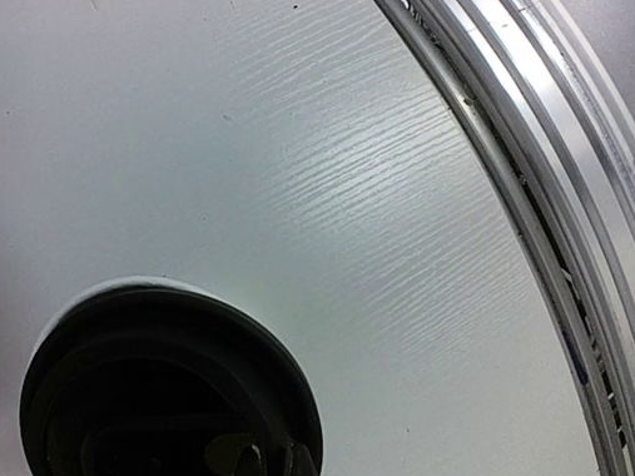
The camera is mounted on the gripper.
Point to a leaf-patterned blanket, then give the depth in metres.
I don't see any leaf-patterned blanket in this image.
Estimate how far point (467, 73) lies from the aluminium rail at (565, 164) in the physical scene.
0.078 m
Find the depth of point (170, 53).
0.211 m
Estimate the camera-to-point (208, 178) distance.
0.208 m
